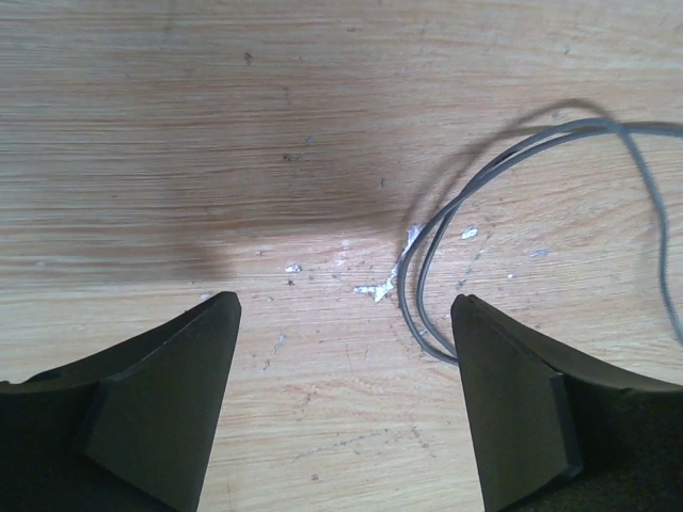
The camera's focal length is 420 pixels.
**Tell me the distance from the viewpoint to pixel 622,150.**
17.4cm

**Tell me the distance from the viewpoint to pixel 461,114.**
15.2cm

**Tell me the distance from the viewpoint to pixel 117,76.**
12.5cm

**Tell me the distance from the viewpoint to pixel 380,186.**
15.8cm

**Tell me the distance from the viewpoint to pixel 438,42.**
13.9cm

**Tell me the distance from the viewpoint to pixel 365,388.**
20.5cm

